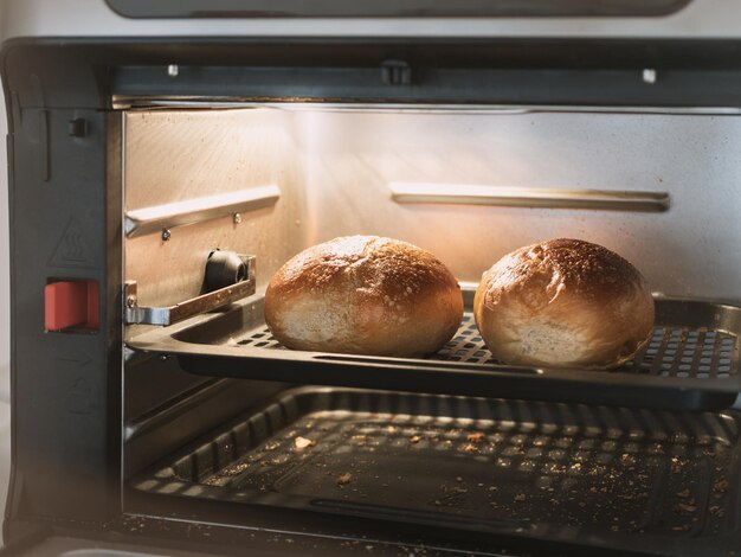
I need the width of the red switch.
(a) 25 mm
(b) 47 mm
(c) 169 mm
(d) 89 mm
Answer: (a)
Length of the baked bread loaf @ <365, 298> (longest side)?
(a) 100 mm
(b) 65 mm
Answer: (a)
